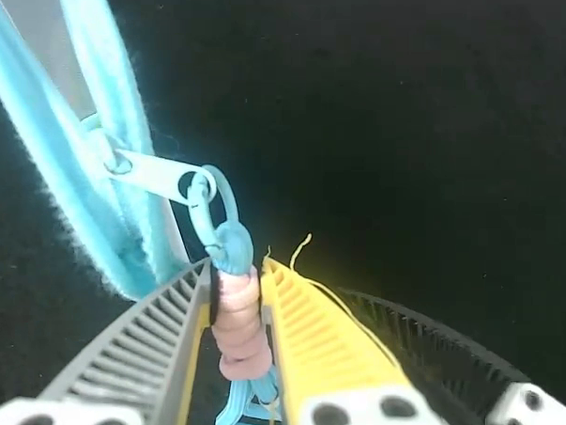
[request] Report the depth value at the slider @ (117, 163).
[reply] approximately 141 mm
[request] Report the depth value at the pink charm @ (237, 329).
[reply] approximately 137 mm
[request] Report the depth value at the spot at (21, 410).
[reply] approximately 70 mm
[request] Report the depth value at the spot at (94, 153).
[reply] approximately 141 mm
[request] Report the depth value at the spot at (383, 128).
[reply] approximately 312 mm
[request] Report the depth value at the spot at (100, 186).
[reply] approximately 145 mm
